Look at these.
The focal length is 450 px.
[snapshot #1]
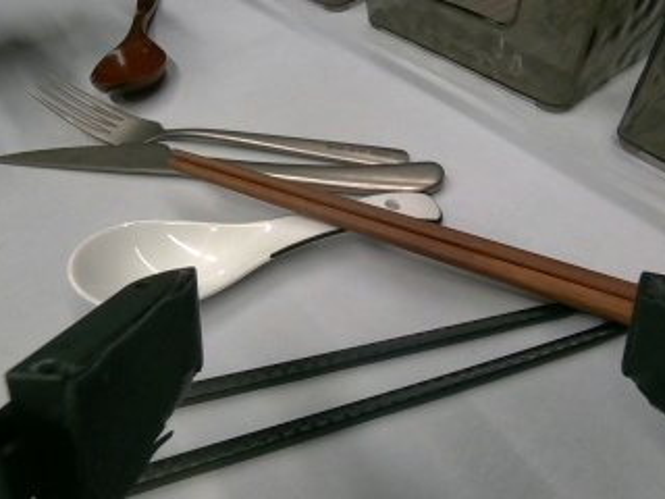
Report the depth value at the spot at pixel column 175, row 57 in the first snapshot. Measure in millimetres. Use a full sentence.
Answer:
From where the picture was taken, the spot at pixel column 175, row 57 in the first snapshot is about 299 mm away.
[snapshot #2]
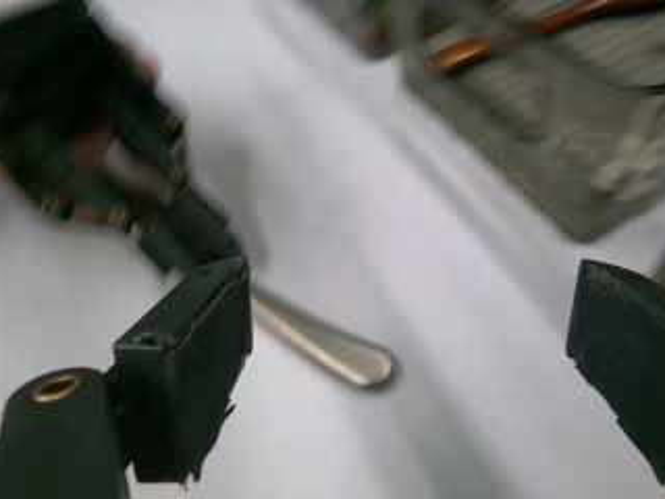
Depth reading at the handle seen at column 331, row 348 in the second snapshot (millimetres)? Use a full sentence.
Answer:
The camera sees the handle seen at column 331, row 348 in the second snapshot at a depth of 179 mm.
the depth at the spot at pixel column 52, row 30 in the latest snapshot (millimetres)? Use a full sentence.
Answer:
In camera coordinates, the spot at pixel column 52, row 30 in the latest snapshot has a depth of 174 mm.
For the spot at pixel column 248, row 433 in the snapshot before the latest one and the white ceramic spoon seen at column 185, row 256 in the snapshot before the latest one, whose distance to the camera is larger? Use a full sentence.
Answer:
Looking at the spot at pixel column 248, row 433 in the snapshot before the latest one and the white ceramic spoon seen at column 185, row 256 in the snapshot before the latest one, the one further back is the white ceramic spoon seen at column 185, row 256 in the snapshot before the latest one.
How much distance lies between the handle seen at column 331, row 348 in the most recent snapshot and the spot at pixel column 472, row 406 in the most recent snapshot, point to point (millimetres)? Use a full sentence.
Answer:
The distance separating the handle seen at column 331, row 348 in the most recent snapshot and the spot at pixel column 472, row 406 in the most recent snapshot is roughly 57 mm.
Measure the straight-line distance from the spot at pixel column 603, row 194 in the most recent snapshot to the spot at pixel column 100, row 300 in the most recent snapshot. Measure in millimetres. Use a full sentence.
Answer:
A string stretched from the spot at pixel column 603, row 194 in the most recent snapshot to the spot at pixel column 100, row 300 in the most recent snapshot would measure 222 mm.
